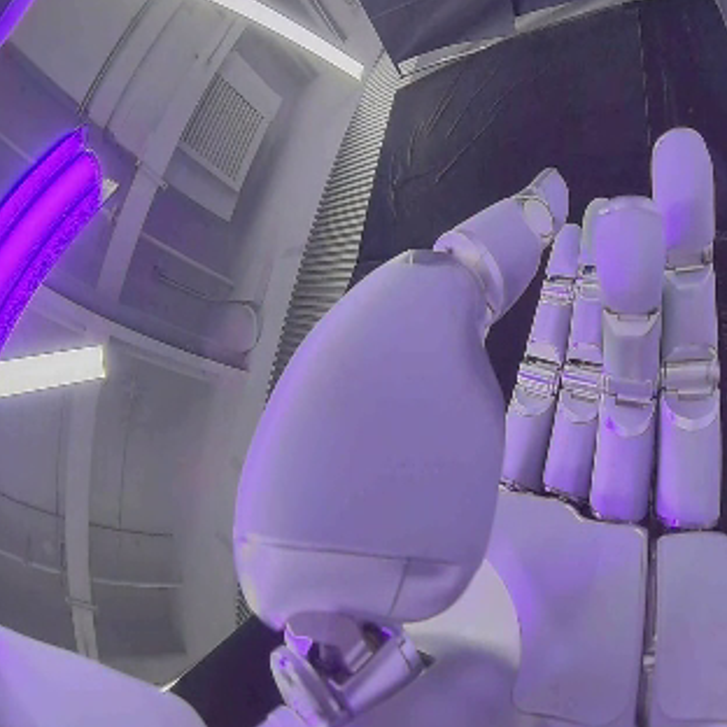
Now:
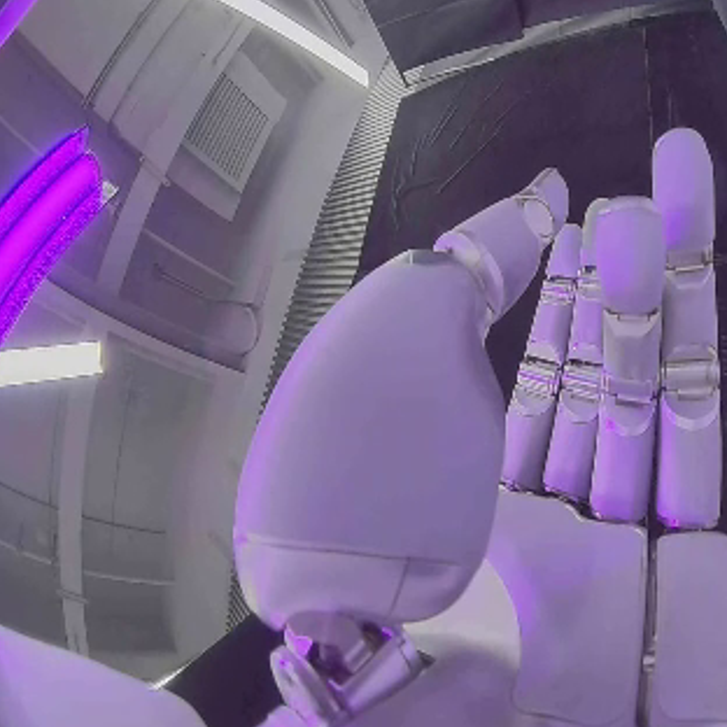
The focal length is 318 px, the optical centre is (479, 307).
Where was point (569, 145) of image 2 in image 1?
[566, 128]
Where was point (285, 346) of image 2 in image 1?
[287, 341]
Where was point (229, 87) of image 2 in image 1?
[224, 86]
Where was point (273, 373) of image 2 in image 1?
[276, 370]
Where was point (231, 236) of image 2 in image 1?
[230, 235]
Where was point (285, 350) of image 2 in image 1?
[287, 346]
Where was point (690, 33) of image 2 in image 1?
[684, 14]
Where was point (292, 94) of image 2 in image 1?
[286, 91]
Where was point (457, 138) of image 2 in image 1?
[454, 126]
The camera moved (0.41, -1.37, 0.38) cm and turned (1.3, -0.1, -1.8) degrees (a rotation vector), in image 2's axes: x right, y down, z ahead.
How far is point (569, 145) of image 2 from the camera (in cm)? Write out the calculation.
In image 1: (566, 128)
Lens distortion: too large to triangulate
Estimated depth ≈ 87.0 cm
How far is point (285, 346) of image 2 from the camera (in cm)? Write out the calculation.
In image 1: (287, 341)
Lens distortion: too large to triangulate
Estimated depth ≈ 134.2 cm
